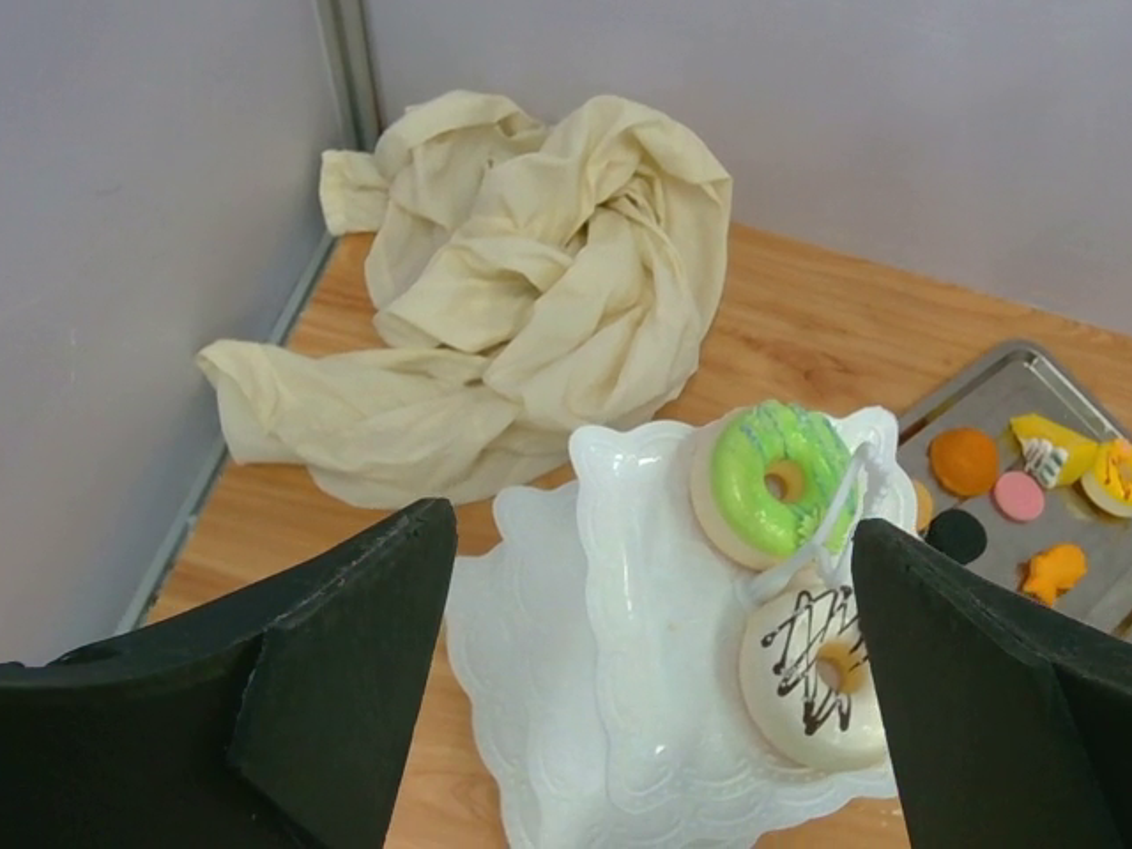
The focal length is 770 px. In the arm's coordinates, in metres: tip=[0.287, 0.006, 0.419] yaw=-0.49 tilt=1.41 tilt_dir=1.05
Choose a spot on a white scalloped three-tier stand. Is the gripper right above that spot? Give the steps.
White scalloped three-tier stand: at (596, 611)
Going straight down, the gripper lands at: (558, 740)
Error right in the picture ≈ 0.003 m
Error up in the picture ≈ 0.028 m
Picture right, in the arm's axes = (cos(yaw), sin(yaw)) = (cos(-0.49), sin(-0.49)) = (0.882, -0.471)
Picture up, in the arm's axes = (-sin(yaw), cos(yaw)) = (0.471, 0.882)
Move = error right × picture right + error up × picture up = 0.003 × (0.882, -0.471) + 0.028 × (0.471, 0.882) = (0.016, 0.023) m
Target = tip + move = (0.287, 0.006) + (0.016, 0.023) = (0.303, 0.029) m
Length of the move = √(0.016² + 0.023²) = 0.028 m
Lined up (within 0.02 m)? 0.028 ≥ 0.02, so no
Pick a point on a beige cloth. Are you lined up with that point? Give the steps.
Beige cloth: at (545, 264)
Going straight down, the gripper lands at: (558, 740)
Error right in the picture ≈ -0.036 m
Error up in the picture ≈ 0.327 m
Picture right, in the arm's axes = (cos(yaw), sin(yaw)) = (cos(-0.49), sin(-0.49)) = (0.882, -0.471)
Picture up, in the arm's axes = (-sin(yaw), cos(yaw)) = (0.471, 0.882)
Move = error right × picture right + error up × picture up = -0.036 × (0.882, -0.471) + 0.327 × (0.471, 0.882) = (0.122, 0.305) m
Target = tip + move = (0.287, 0.006) + (0.122, 0.305) = (0.409, 0.311) m
Length of the move = √(0.122² + 0.305²) = 0.328 m
Lined up (within 0.02 m)? 0.328 ≥ 0.02, so no
